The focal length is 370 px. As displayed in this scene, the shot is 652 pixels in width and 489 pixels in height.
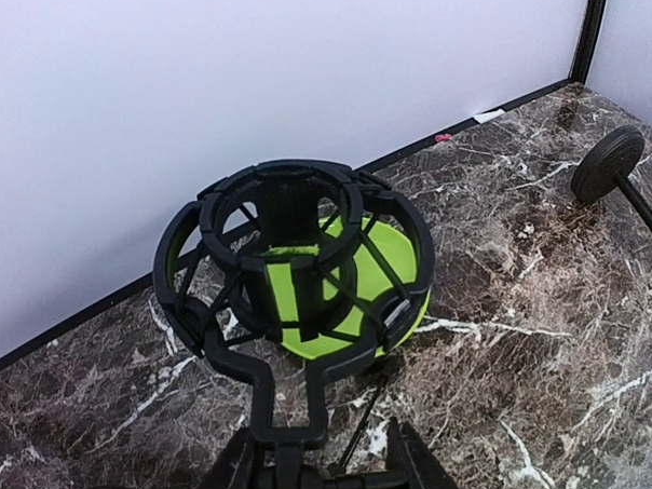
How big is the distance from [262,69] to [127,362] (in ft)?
0.979

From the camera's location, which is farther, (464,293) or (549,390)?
(464,293)

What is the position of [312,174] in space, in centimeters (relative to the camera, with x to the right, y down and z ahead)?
(-0.5, -2.6, 13.4)

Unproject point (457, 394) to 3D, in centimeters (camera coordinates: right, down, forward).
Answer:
(10.2, 11.6, 26.0)

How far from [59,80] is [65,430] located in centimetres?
30.4

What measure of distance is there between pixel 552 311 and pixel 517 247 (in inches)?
3.02

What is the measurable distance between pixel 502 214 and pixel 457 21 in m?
0.248

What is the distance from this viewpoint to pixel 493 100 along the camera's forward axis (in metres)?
0.529

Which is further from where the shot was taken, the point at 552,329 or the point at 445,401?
the point at 552,329

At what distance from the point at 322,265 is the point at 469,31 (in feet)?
1.499

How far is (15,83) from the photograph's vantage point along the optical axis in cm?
19.2

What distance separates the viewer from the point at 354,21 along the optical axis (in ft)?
1.064

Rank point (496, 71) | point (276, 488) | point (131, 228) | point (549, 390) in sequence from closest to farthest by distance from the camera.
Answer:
point (276, 488) < point (549, 390) < point (131, 228) < point (496, 71)

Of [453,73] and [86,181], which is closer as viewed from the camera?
[86,181]

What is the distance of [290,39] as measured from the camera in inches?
12.01

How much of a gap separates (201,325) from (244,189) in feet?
0.178

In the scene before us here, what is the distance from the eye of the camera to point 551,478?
204 millimetres

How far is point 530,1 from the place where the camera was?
16.67 inches

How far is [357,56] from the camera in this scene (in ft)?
1.167

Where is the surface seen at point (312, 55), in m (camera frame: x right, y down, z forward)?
(-0.012, -0.183, 0.328)

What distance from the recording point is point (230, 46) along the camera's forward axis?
28.0 cm

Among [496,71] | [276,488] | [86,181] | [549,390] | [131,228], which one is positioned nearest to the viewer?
[276,488]

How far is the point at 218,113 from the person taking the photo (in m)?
0.317
